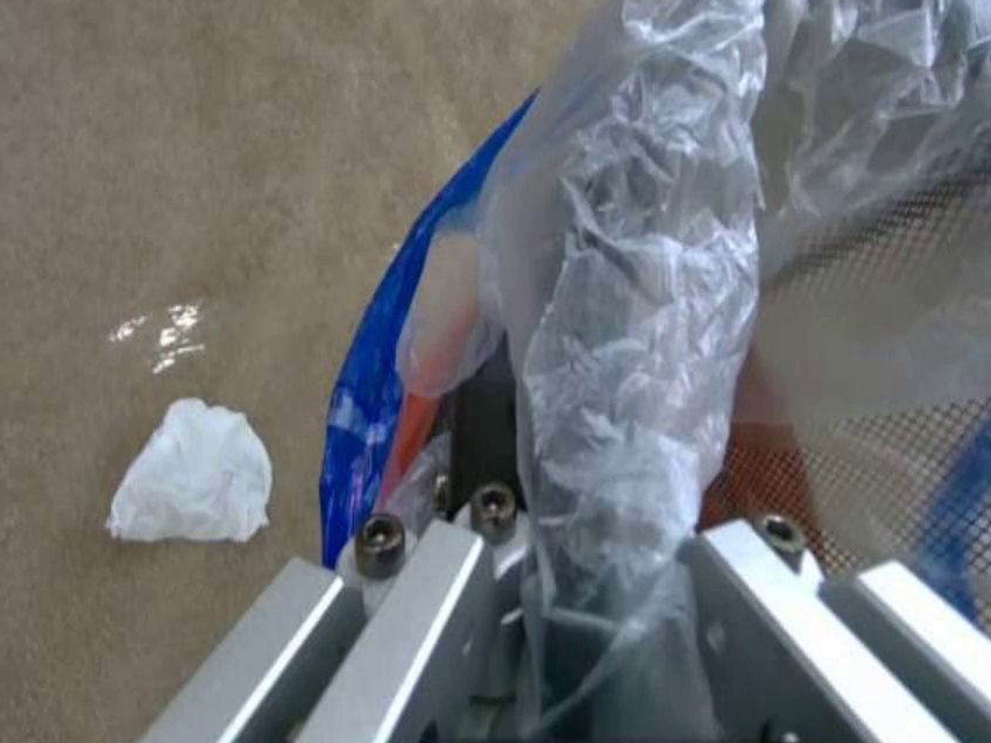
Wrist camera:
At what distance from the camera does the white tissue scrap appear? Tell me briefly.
About 432 millimetres.
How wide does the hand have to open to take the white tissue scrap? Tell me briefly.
It's about 103 millimetres across.
